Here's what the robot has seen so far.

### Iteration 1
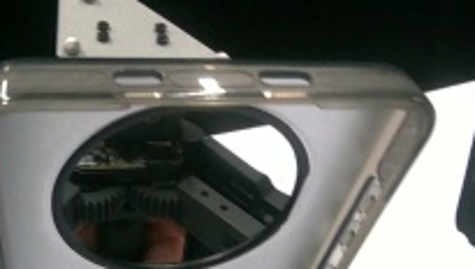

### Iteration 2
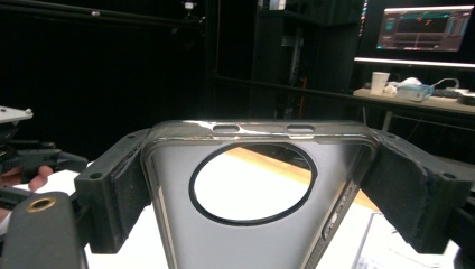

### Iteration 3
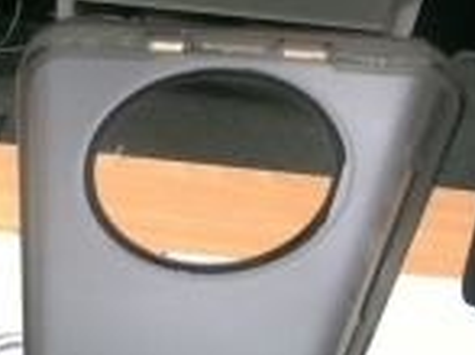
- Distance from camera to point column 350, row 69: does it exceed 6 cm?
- yes
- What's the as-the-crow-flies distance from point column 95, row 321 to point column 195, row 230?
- That's roughly 19.9 cm.
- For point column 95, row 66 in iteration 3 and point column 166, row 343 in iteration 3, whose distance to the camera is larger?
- Point column 166, row 343 in iteration 3 sits farther back.
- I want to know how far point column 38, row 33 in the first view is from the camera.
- Point column 38, row 33 in the first view sits about 101.2 cm away.
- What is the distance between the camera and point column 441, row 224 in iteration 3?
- It's about 40.2 cm away.
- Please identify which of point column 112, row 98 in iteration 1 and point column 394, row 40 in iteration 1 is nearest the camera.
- Pretty sure it's point column 112, row 98 in iteration 1.
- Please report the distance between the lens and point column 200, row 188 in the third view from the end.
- I'd say 19.8 cm.
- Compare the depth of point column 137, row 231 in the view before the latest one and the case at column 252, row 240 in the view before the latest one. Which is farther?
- Point column 137, row 231 in the view before the latest one is the farther one.
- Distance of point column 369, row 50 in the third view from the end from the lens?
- Around 136.0 cm.
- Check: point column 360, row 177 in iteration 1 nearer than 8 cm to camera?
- no
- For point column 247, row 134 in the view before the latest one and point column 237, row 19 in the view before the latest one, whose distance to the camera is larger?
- Point column 237, row 19 in the view before the latest one.
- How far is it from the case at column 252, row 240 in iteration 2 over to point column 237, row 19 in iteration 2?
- Around 154.8 cm.
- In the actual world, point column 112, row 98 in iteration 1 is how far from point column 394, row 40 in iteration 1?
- Estimated: 138.6 cm.
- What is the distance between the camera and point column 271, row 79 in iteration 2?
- It's roughly 169.3 cm from the lens.
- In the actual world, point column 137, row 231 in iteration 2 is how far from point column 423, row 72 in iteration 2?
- approx 165.0 cm
